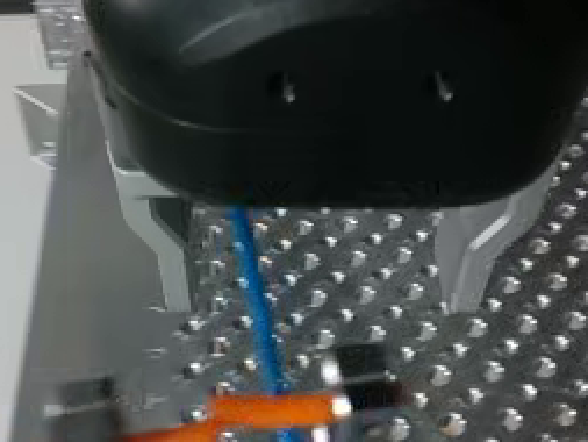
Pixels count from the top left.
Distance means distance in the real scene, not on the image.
How far is the point at (x=354, y=331) to the point at (x=212, y=352)? 55mm
The point at (x=354, y=331) and the point at (x=19, y=252): which is further from the camera? the point at (x=19, y=252)
Looking at this photo, would you say the point at (x=528, y=394) is nearer to the camera than the point at (x=584, y=131)? Write 1 for yes and 0 for no. 1
At what distance from the camera does the point at (x=212, y=352) appear? 266mm
Estimate the distance from the camera to the point at (x=377, y=310). 280mm
how far away is the point at (x=105, y=212) from the camera in this shot 313mm
